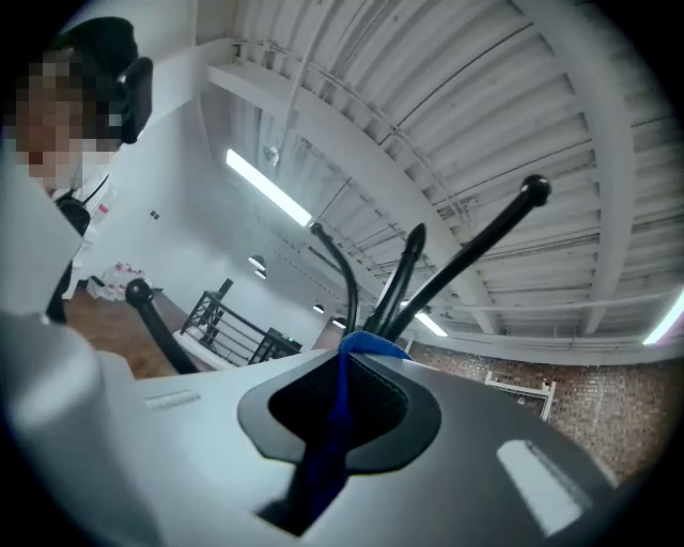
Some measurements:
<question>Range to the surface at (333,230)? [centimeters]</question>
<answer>I'd say 271.1 centimeters.</answer>
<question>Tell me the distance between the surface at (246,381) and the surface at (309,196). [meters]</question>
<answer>approx 2.541 meters</answer>
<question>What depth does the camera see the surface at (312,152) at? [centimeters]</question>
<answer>Its depth is about 155.9 centimeters.</answer>
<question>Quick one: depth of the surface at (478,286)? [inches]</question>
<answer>About 67.4 inches.</answer>
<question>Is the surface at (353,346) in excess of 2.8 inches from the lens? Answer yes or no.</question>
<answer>Yes.</answer>
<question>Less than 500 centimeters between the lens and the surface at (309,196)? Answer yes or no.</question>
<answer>Yes.</answer>
